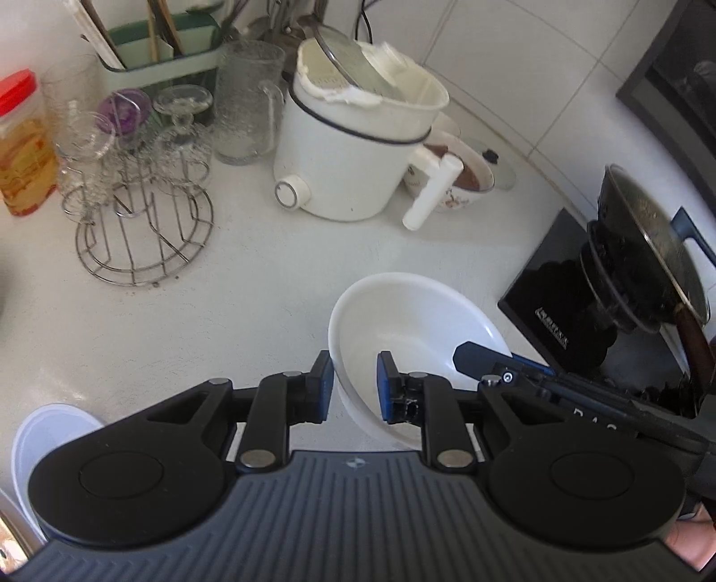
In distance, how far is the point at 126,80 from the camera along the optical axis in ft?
0.831

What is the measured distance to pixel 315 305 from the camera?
1.098ft

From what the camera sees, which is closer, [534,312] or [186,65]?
[186,65]

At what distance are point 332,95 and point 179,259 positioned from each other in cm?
21.9

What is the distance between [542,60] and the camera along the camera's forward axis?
584 millimetres

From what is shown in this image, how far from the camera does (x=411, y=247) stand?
1.393ft

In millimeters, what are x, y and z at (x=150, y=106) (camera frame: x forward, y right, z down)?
(242, -197, -166)

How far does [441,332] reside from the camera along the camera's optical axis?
8.26 inches

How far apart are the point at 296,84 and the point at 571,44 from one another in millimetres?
693

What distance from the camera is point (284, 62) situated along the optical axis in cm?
32.4

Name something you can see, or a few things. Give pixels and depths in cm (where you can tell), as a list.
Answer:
- white electric pot (353, 147): 30.8 cm
- dark pan (644, 250): 33.2 cm
- red-capped jar (22, 143)
- white bowl (416, 322): 21.2 cm
- black cooktop (550, 286): 47.1 cm

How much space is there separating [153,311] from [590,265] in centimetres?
61.9

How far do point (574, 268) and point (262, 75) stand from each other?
23.12 inches

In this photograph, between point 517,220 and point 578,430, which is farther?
point 517,220

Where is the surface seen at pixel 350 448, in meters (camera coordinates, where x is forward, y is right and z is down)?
(0.266, -0.006, 0.145)

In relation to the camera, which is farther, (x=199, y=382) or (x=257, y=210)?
(x=257, y=210)

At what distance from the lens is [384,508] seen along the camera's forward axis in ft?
0.155

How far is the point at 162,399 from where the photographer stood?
23.5 cm
